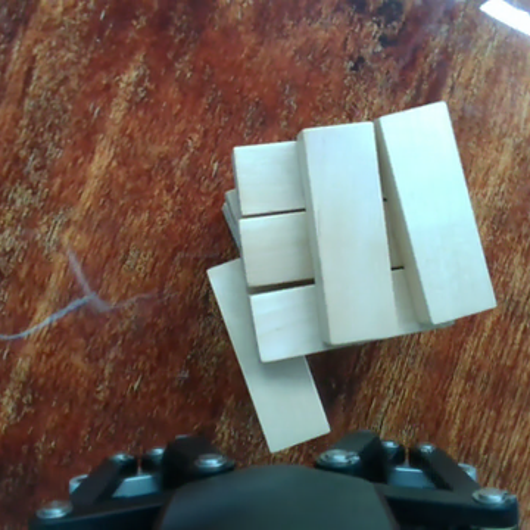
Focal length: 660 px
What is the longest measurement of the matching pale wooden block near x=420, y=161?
about 2.9 inches
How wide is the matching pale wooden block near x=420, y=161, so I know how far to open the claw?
about 1.1 inches
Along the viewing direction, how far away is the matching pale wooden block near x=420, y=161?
about 9.2 inches
